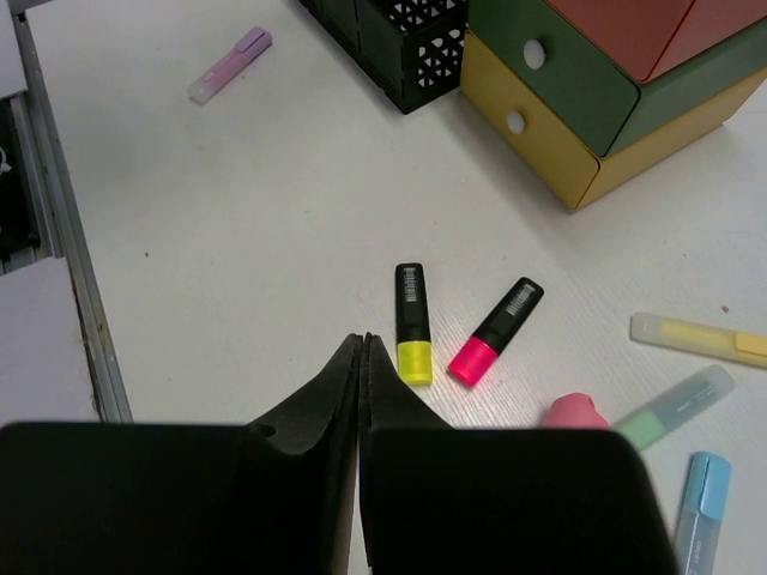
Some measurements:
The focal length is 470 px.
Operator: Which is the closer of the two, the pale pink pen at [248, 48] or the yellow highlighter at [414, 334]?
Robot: yellow highlighter
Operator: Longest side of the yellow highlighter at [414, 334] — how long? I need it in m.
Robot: 0.105
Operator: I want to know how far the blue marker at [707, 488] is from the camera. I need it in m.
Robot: 0.325
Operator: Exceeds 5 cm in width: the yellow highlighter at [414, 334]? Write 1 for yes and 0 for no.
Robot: 0
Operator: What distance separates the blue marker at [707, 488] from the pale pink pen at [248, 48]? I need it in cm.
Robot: 59.4
